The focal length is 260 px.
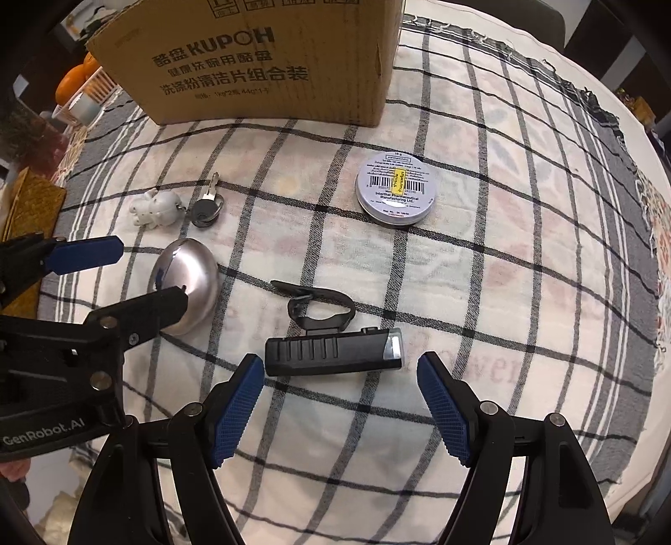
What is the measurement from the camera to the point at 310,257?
0.521 ft

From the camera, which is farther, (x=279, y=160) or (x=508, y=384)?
(x=279, y=160)

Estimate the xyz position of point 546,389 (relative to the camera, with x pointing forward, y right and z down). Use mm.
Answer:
(137, 156, 76)

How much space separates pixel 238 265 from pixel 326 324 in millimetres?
74

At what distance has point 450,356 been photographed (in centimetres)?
14.6

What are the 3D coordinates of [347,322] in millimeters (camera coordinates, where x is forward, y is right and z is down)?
(137, 4, 18)

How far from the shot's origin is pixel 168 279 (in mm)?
132

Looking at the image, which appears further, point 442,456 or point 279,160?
point 279,160

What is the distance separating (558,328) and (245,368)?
8.27 inches

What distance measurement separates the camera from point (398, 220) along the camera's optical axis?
14.4 cm

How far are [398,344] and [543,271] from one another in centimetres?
13.2

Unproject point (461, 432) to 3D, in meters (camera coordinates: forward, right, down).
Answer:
(0.067, 0.039, 0.046)

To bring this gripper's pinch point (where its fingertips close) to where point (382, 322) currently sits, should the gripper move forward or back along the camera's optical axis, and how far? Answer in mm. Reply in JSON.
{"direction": "forward", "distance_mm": 22}

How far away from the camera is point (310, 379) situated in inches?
5.87

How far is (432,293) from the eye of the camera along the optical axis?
0.499 ft

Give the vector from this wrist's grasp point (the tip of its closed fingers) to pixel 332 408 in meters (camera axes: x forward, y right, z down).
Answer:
(0.017, -0.005, 0.036)

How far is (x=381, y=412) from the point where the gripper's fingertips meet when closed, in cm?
4.9

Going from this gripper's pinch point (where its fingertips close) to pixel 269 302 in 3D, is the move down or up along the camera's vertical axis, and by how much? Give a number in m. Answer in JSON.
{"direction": "up", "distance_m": 0.028}

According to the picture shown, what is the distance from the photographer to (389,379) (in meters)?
0.147

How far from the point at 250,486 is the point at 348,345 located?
136 millimetres

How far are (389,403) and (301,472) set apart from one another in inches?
3.05

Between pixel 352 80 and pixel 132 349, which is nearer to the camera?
pixel 352 80

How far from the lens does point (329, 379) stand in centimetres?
14.9

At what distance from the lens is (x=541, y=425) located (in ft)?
0.204
